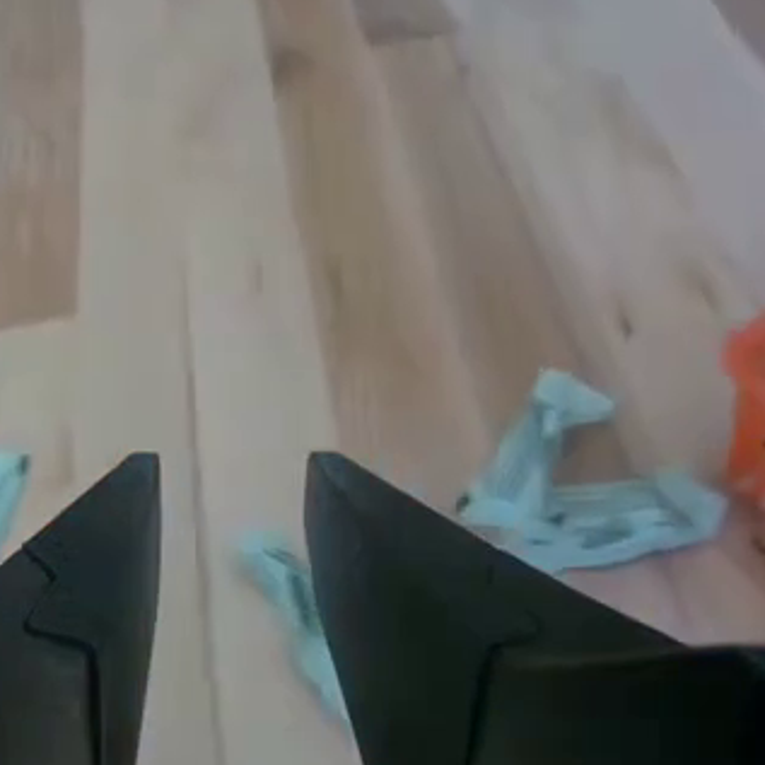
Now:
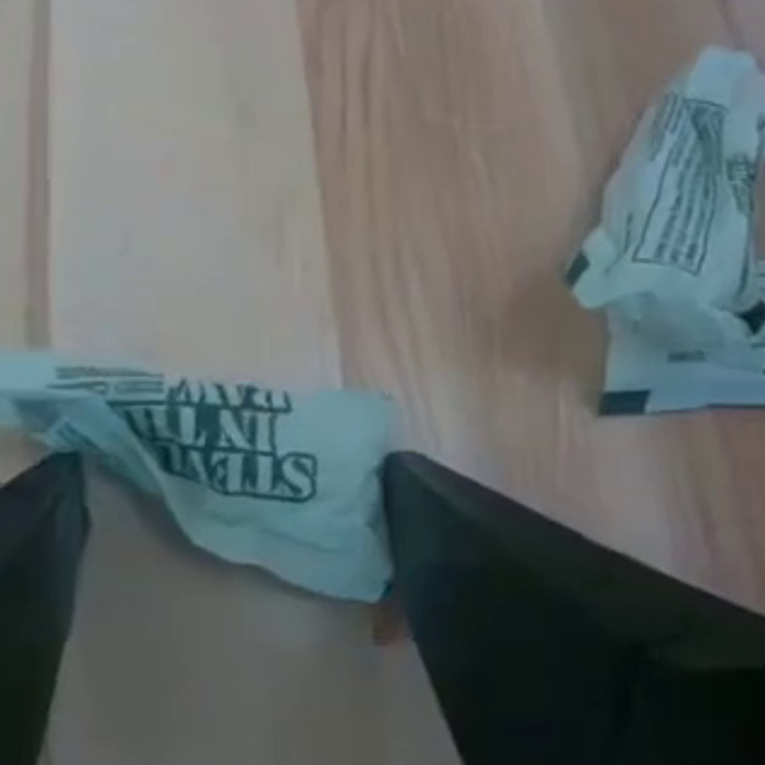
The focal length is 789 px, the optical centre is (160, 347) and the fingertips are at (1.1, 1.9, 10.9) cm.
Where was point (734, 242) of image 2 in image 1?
[536, 483]
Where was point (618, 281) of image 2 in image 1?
[481, 509]
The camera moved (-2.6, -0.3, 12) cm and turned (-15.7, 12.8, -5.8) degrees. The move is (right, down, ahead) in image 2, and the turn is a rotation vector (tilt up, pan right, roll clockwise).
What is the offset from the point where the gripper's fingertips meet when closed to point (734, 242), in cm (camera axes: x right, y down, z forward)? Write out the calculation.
In image 1: (536, 483)
Lens distortion: small
Without the rotation = (536, 483) rotated by (15.7, -12.8, 5.8) degrees = (330, 288)
Disparity in x = 330 - 734 = -404 px
Pixels from centre = 330 - 160 = 170 px
Depth = (focal length · move right - pixels from centre · move ahead) / disparity = (789 · (-2.6) - 170 · 12) / (-404) = (-2051.4 - 2040) / (-404) = -4091.4 / (-404) = 10.1 cm
Right of the camera ≈ 7.5 cm
Down from the camera ≈ -1.4 cm
From the fingertips = (right, down, depth) - fingertips = (7.5, -1.4, 10.1) - (1.1, 1.9, 10.9) = (6.4, -3.3, -0.8) cm
Between the fingers? no
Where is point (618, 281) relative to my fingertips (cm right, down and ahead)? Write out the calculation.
In image 1: (481, 509)
Lens distortion: small
Without the rotation = (481, 509) rotated by (15.7, -12.8, 5.8) degrees = (279, 307)
Disparity in x = 279 - 618 = -339 px
Pixels from centre = 279 - 160 = 119 px
Depth = (focal length · move right - pixels from centre · move ahead) / disparity = (789 · (-2.6) - 119 · 12) / (-339) = (-2051.4 - 1428) / (-339) = -3479.4 / (-339) = 10.3 cm
Right of the camera = (x - centre x) · depth / focal length = (618 - 160) · 10.3 / 789 = 6.0 cm
Down from the camera = (y - centre y) · depth / focal length = (281 - 347) · 10.3 / 789 = -0.9 cm
From the fingertips = (right, down, depth) - fingertips = (6.0, -0.9, 10.3) - (1.1, 1.9, 10.9) = (4.9, -2.8, -0.6) cm
Between the fingers? no
